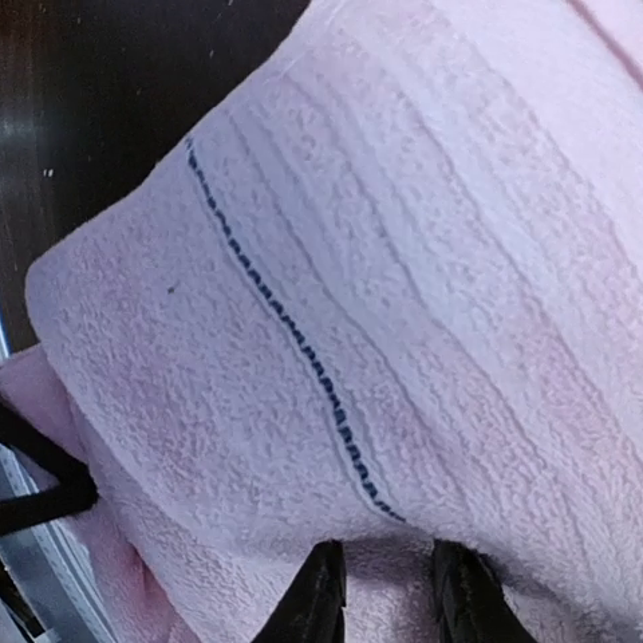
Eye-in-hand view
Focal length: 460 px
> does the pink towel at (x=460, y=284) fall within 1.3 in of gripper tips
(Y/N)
N
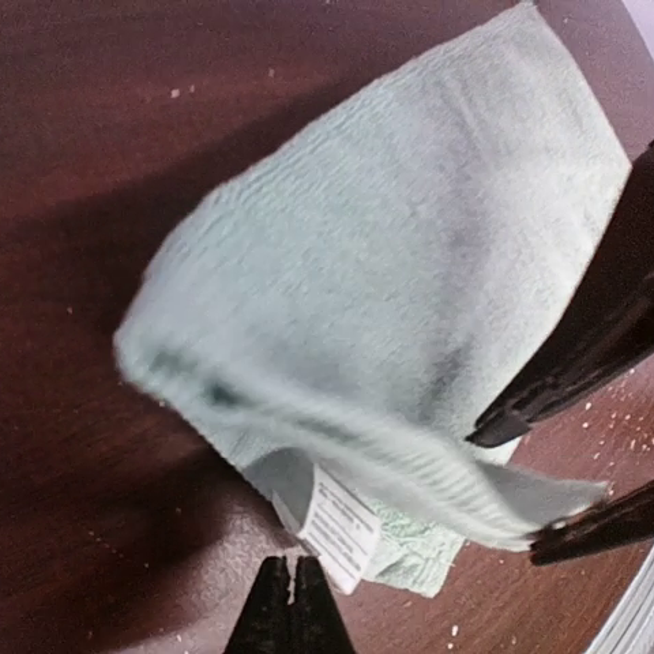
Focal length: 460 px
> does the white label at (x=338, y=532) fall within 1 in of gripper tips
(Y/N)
Y
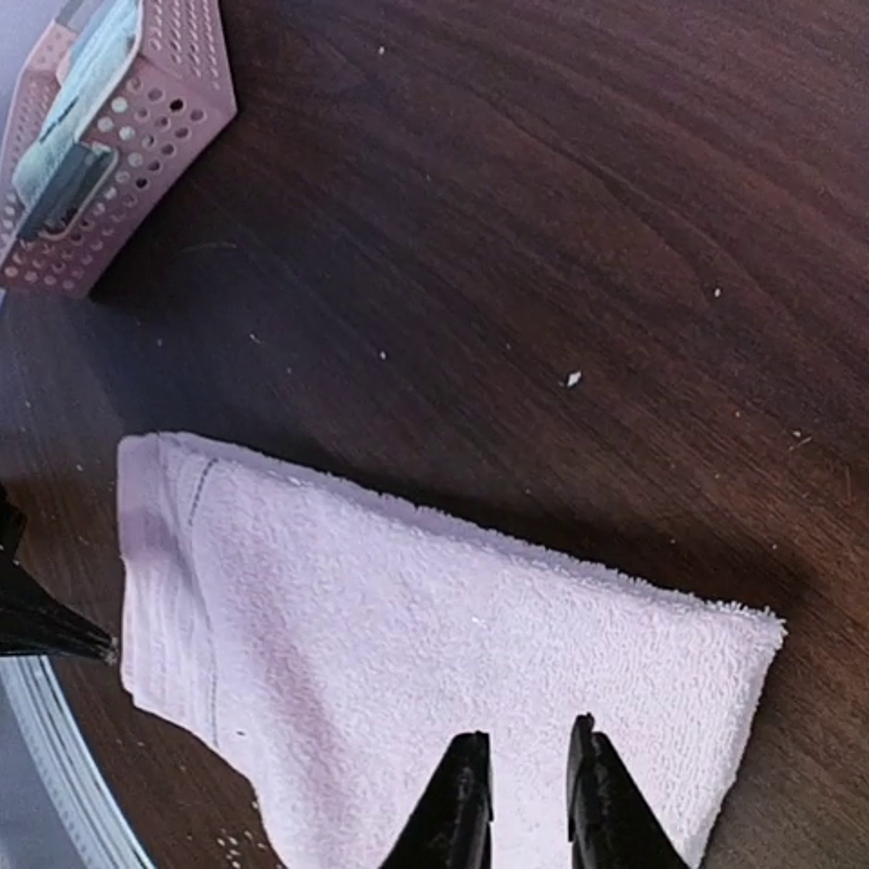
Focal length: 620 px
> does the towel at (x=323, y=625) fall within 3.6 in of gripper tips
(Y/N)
N
